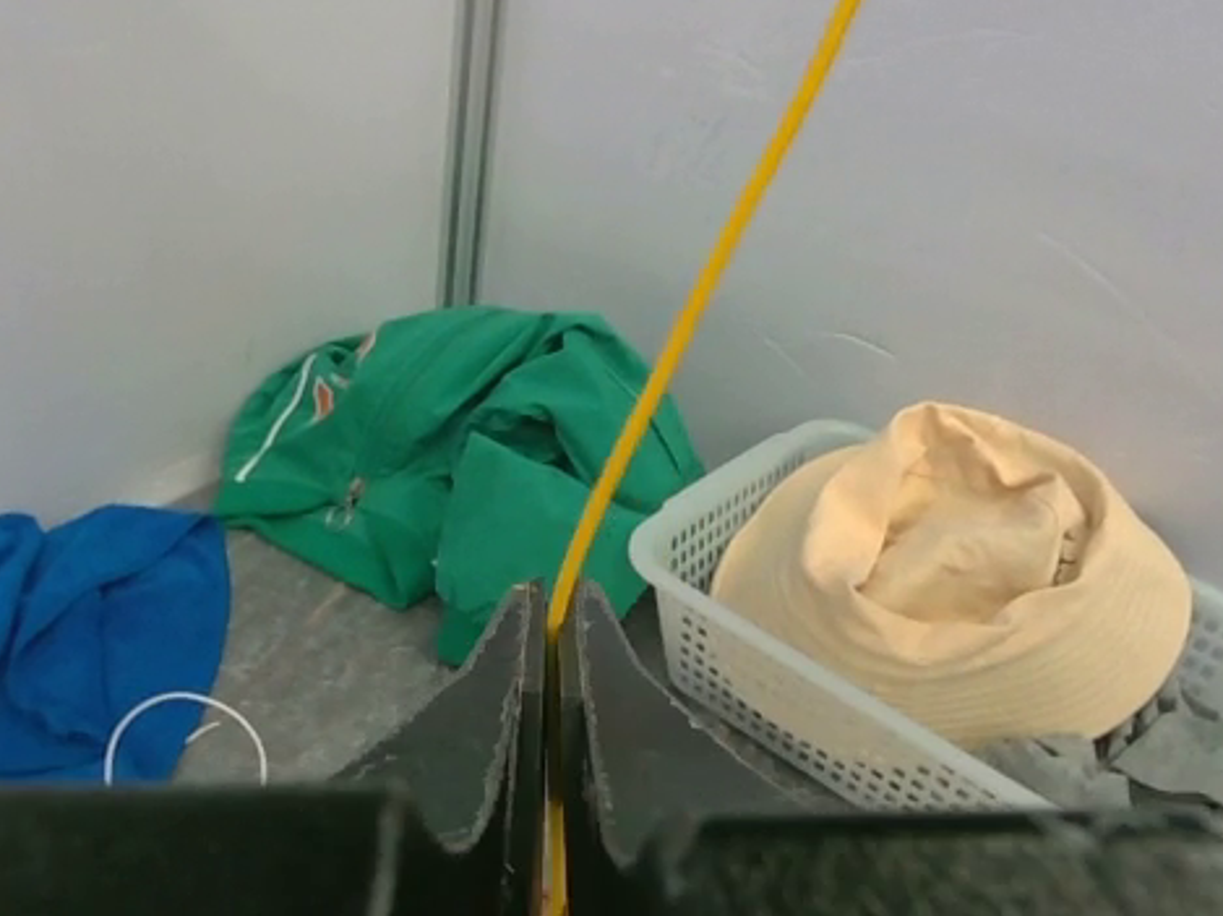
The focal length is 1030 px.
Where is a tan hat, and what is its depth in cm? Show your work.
Position in the image: (955, 562)
Opposite edges: (801, 470), (1160, 683)
Size in pixels = √((1160 − 801)² + (683 − 470)²) = 417 px
Actual size ≈ 23.9 cm
Depth = focal length × actual size ÷ size in pixels = 1030 × 23.9 ÷ 417 = 59.0 cm
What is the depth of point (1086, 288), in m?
0.620
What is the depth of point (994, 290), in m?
0.654
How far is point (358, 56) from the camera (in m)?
0.735
